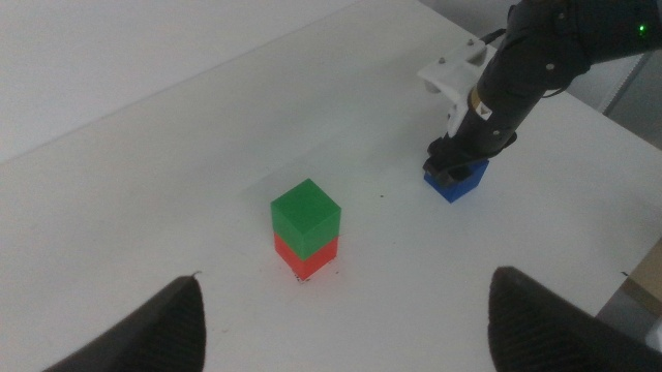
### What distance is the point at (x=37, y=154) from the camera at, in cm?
Estimated at 62.3 cm.

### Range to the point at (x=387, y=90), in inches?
About 27.4 in from the camera.

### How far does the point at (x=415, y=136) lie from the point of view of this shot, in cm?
64.2 cm or so.

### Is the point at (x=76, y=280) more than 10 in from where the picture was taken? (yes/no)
Yes.

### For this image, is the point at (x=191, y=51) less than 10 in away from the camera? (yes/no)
No.

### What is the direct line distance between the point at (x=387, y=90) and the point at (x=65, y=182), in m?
Estimated: 0.452 m.

